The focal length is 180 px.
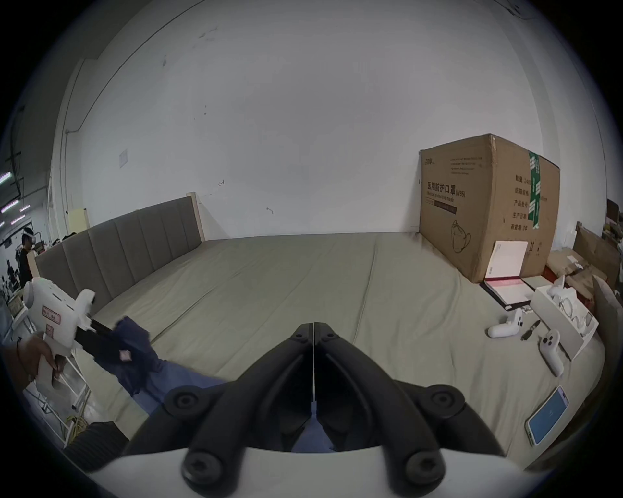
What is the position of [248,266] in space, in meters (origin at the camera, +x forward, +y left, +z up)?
(0.757, 0.269, -0.074)

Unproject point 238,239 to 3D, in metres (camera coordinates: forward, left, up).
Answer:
(1.159, 0.479, 0.062)

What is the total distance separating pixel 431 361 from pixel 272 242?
3.033 ft

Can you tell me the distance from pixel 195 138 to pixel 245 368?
1.420 metres

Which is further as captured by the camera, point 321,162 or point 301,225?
point 301,225

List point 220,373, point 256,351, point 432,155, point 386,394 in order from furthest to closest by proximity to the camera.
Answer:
1. point 432,155
2. point 256,351
3. point 220,373
4. point 386,394

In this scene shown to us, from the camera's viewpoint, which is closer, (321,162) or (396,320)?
(396,320)

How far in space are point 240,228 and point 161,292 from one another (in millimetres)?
715

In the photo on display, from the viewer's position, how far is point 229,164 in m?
1.043

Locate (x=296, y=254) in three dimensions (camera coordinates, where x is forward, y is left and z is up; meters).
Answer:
(0.827, 0.069, -0.026)

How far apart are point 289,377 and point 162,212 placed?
1.218 meters

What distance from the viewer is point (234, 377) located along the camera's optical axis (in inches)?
10.97

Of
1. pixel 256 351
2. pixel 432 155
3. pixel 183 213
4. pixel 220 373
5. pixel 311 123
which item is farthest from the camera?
pixel 183 213

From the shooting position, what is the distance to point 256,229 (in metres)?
1.185

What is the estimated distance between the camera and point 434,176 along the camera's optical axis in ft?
2.436

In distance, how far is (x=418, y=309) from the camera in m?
0.412

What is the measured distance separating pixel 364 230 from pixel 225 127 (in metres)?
1.119

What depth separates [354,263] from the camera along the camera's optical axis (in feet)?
2.288

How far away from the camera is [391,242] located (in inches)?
34.67

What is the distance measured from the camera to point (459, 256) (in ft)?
1.864

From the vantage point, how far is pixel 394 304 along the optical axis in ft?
1.467

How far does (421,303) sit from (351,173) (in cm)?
79.4
